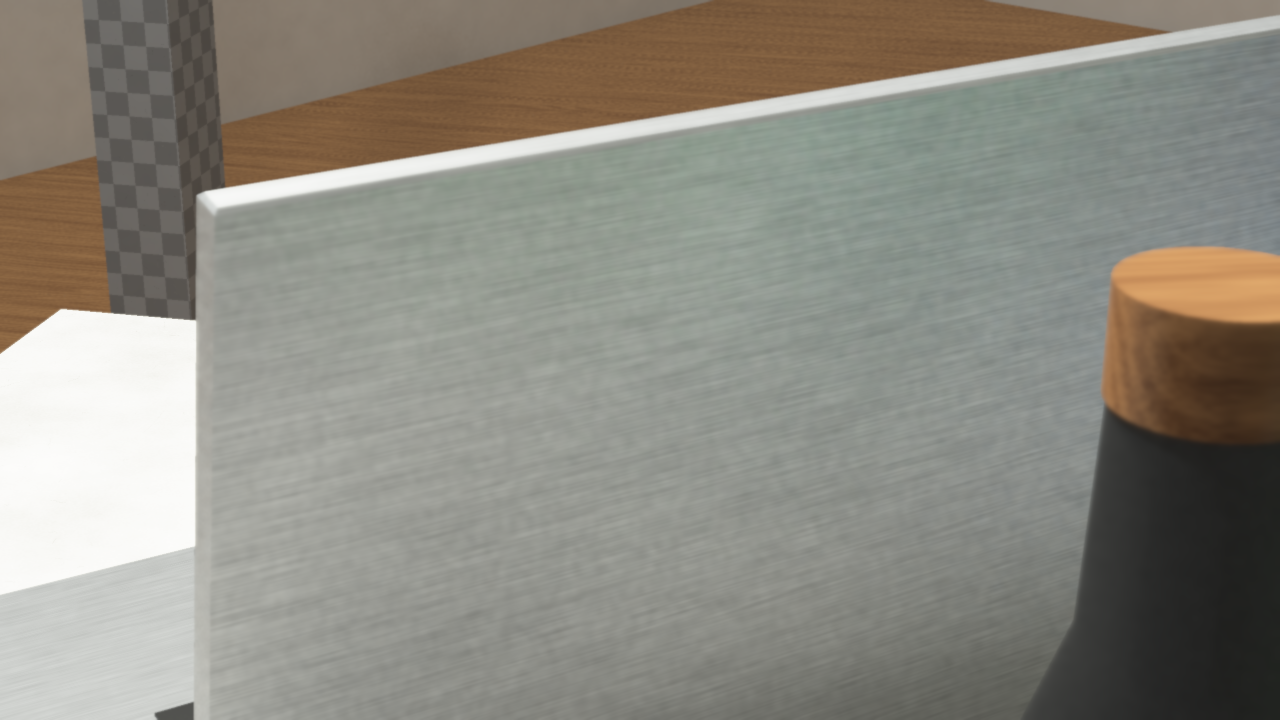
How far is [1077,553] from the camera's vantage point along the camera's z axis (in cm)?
56.1

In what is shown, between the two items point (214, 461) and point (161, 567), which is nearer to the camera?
point (214, 461)

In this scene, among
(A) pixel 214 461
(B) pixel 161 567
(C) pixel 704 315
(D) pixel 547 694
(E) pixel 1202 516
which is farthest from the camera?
(B) pixel 161 567

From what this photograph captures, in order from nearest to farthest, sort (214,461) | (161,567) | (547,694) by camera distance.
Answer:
1. (214,461)
2. (547,694)
3. (161,567)

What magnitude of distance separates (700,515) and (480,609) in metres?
0.055

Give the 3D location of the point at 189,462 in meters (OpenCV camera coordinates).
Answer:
(-0.165, 0.038, 0.792)

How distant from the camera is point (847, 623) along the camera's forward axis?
20.59 inches

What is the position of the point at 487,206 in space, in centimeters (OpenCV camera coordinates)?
(-2.8, -2.8, 39.9)

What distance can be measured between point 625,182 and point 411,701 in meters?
0.122

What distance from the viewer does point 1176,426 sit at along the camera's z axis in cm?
28.4

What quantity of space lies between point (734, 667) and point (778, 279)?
0.107m

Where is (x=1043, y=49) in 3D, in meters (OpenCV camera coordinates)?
(0.815, -0.628, 4.374)

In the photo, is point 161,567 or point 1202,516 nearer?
point 1202,516

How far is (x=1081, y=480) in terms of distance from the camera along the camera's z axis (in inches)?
21.47

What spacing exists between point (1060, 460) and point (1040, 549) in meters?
0.028

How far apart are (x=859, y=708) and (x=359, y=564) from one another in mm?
168

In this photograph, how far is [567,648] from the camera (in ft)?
1.552

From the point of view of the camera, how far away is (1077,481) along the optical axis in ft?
1.787

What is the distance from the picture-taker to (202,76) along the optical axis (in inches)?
87.77

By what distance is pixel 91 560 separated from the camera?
28.31 inches

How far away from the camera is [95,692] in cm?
61.6

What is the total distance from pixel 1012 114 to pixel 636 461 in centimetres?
10.9

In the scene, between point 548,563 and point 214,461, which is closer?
point 214,461
